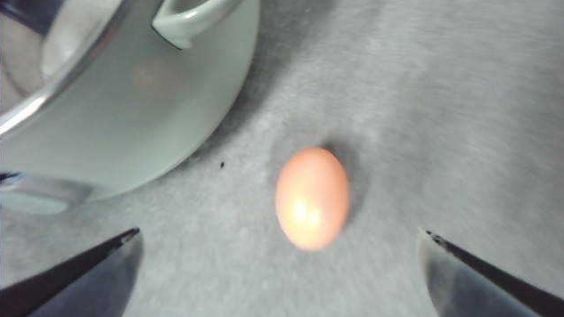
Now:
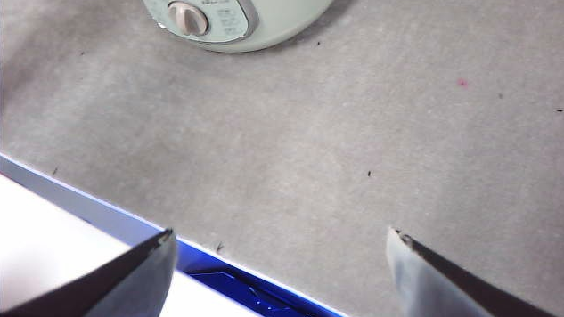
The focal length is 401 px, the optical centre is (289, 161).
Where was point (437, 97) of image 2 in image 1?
[415, 277]
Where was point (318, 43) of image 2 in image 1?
[221, 164]
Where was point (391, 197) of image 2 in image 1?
out of view
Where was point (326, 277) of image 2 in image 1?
out of view
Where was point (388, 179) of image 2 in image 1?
out of view
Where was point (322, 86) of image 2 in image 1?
[230, 248]
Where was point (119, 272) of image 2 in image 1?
on the gripper
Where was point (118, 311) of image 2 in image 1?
on the gripper
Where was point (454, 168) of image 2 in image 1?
out of view
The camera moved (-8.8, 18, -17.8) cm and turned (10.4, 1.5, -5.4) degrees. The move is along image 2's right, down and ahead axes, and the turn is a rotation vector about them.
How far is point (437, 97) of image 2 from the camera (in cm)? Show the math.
Match in image 1: (415, 277)
Lens distortion: small
Without the rotation = (415, 277) rotated by (-10.4, -1.5, 5.4) degrees = (397, 372)
Parallax in y = 372 - 97 = 275 px
Pixels from centre = 372 - 161 = 211 px
Depth = (focal length * move down - pixels from centre * move ahead) / parallax = (401 * 18 - 211 * (-17.8)) / 275 = (7218 - (-3755.8)) / 275 = 10973.8 / 275 = 39.9 cm
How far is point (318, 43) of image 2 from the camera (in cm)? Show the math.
Match in image 1: (221, 164)
Lens distortion: small
Without the rotation = (221, 164) rotated by (-10.4, -1.5, 5.4) degrees = (205, 231)
Parallax in y = 231 - 43 = 188 px
Pixels from centre = 231 - 161 = 70 px
Depth = (focal length * move down - pixels from centre * move ahead) / parallax = (401 * 18 - 70 * (-17.8)) / 188 = (7218 - (-1246)) / 188 = 8464 / 188 = 45.0 cm
